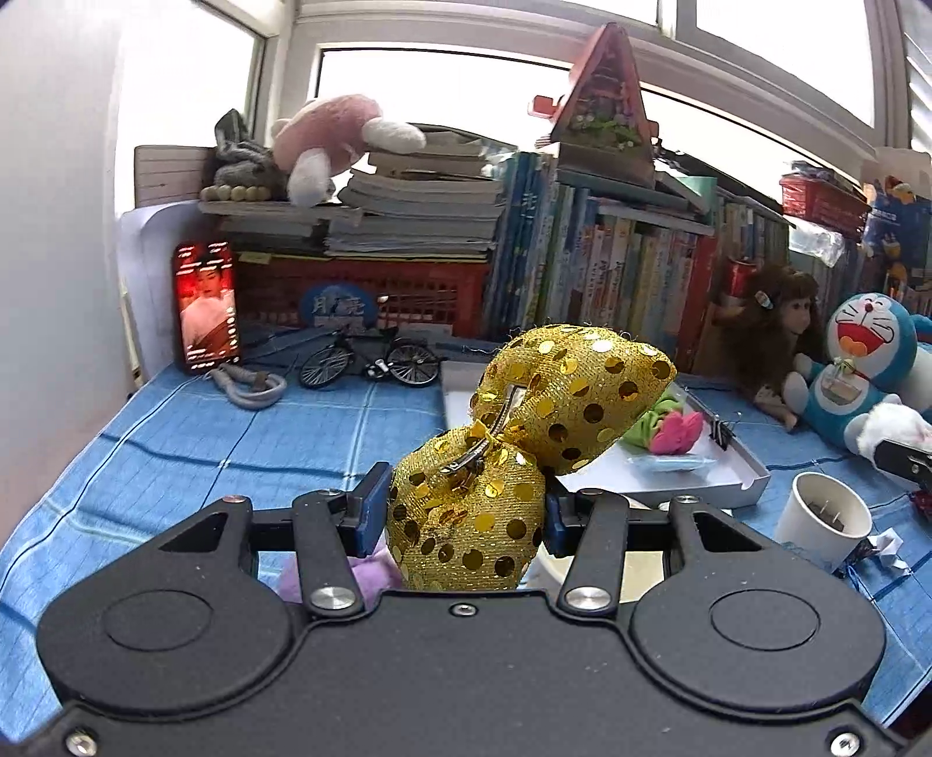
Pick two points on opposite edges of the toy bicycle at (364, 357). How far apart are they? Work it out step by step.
Actual size ≈ 16.3 cm
Opposite edges: (308, 358), (437, 356)
Apparent size = √((437 - 308)² + (358 - 356)²) = 129 px
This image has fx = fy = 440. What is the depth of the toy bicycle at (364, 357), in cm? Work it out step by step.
Depth = focal length · actual size / apparent size = 440 · 16.3 / 129 = 55.6 cm
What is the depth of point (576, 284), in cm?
62.3
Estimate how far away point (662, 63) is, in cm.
61.3
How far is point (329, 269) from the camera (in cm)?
54.0
